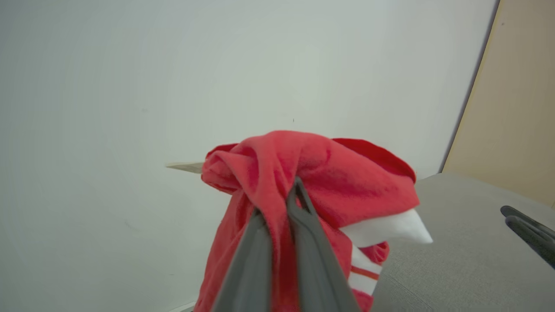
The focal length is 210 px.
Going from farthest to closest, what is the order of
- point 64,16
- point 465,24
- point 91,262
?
point 465,24, point 91,262, point 64,16

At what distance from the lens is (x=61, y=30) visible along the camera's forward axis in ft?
0.979

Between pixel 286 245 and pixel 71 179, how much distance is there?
469 mm

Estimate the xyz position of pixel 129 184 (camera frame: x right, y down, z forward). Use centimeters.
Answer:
(-30.1, 3.9, 42.1)

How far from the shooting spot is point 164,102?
0.413 meters

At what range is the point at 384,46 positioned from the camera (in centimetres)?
73.3

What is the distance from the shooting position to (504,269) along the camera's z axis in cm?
44.1

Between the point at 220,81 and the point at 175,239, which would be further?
the point at 175,239

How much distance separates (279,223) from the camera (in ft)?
0.265

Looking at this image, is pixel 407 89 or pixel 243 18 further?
pixel 407 89

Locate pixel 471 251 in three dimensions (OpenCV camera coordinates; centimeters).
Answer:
(47.3, 21.2, 49.3)

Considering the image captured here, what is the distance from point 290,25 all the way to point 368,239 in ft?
1.811

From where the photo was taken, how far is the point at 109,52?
13.45 inches

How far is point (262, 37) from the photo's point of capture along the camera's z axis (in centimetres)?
48.4

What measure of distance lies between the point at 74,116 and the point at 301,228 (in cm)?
45.2

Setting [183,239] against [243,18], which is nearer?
[243,18]

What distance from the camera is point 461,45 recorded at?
1.101 metres

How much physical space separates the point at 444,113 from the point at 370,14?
3.135ft

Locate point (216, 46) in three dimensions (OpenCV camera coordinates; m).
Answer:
(-0.128, -0.249, 0.435)

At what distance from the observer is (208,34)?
419 millimetres

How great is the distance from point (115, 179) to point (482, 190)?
1.268m

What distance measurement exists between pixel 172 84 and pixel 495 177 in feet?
5.371

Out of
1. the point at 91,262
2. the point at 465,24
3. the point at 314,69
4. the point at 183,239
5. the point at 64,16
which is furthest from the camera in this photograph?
the point at 465,24
